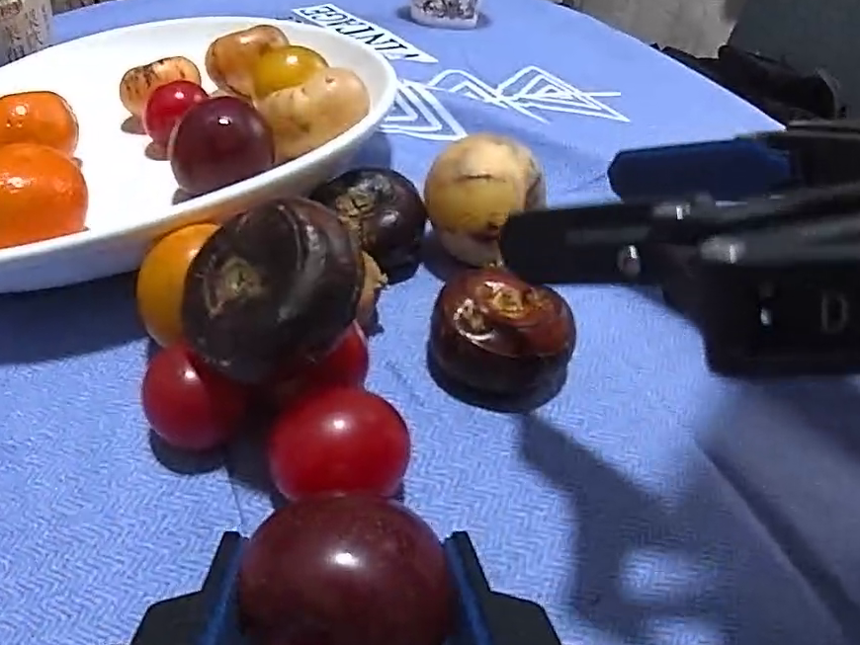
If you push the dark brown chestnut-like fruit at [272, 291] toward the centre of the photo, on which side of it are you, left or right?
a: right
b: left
b

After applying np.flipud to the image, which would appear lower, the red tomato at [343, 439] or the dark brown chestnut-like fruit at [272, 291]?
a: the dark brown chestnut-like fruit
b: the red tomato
a

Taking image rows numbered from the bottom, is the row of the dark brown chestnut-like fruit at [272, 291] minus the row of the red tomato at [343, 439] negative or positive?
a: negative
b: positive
b

